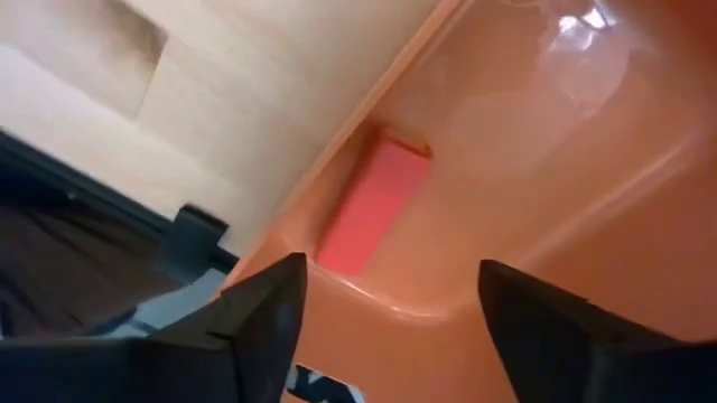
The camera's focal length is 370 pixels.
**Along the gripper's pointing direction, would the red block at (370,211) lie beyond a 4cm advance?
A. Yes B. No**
A.

